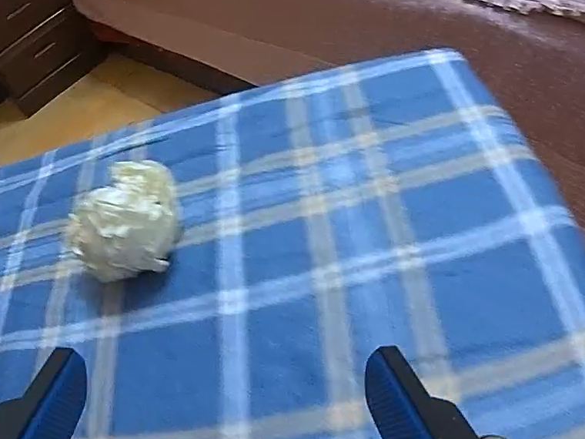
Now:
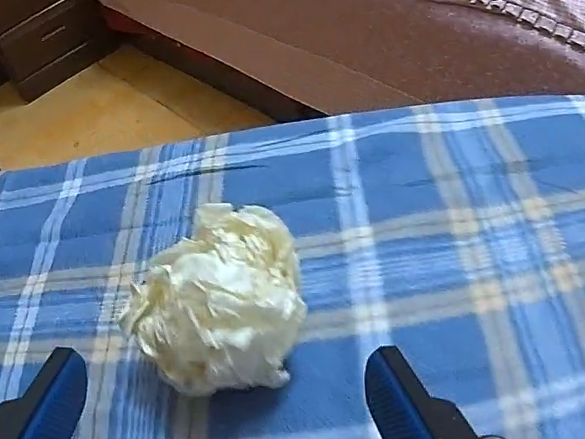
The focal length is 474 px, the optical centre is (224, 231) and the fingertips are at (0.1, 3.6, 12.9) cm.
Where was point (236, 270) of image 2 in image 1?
[120, 193]
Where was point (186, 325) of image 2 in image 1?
[92, 229]
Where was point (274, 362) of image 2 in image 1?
[152, 251]
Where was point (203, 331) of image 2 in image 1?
[100, 229]
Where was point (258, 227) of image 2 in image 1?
[143, 170]
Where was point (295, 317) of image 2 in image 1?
[162, 221]
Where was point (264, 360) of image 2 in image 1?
[144, 250]
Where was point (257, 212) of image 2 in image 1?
[147, 163]
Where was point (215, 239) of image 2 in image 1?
[115, 181]
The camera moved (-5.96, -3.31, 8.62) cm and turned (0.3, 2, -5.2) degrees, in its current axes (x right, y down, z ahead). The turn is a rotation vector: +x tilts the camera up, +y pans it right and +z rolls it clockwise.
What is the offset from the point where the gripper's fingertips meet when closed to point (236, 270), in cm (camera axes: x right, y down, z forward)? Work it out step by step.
Match in image 1: (120, 193)
Lens distortion: small
Without the rotation = (120, 193) rotated by (-0.3, -2, 5.2) degrees = (106, 185)
Parallax in x = 106 − 236 = -130 px
Pixels from centre = 106 − 224 = -118 px
Depth = (focal length × move right − pixels from centre × move ahead) ÷ parallax = (474 × (-5.96) − (-118) × 8.62) ÷ (-130) = (-2825.04 − (-1017.16)) ÷ (-130) = -1807.88 ÷ (-130) = 13.9 cm
Right of the camera = (x − centre x) × depth ÷ focal length = (236 − 224) × 13.9 ÷ 474 = 0.4 cm
Down from the camera = (y − centre y) × depth ÷ focal length = (270 − 231) × 13.9 ÷ 474 = 1.1 cm
From the fingertips = (right, down, depth) − fingertips = (0.4, 1.1, 13.9) − (0.1, 3.6, 12.9) = (0.3, -2.5, 1.0) cm
Between the fingers? no
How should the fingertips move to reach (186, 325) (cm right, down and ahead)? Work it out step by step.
Match in image 1: (92, 229)
Lens distortion: small
Without the rotation = (92, 229) rotated by (-0.3, -2, 5.2) degrees = (75, 219)
Parallax in x = 75 − 186 = -111 px
Pixels from centre = 75 − 224 = -149 px
Depth = (focal length × move right − pixels from centre × move ahead) ÷ parallax = (474 × (-5.96) − (-149) × 8.62) ÷ (-111) = (-2825.04 − (-1284.38)) ÷ (-111) = -1540.66 ÷ (-111) = 13.9 cm
Right of the camera = (x − centre x) × depth ÷ focal length = (186 − 224) × 13.9 ÷ 474 = -1.1 cm
Down from the camera = (y − centre y) × depth ÷ focal length = (325 − 231) × 13.9 ÷ 474 = 2.8 cm
From the fingertips = (right, down, depth) − fingertips = (-1.1, 2.8, 13.9) − (0.1, 3.6, 12.9) = (-1.2, -0.8, 1.0) cm
Between the fingers? maybe
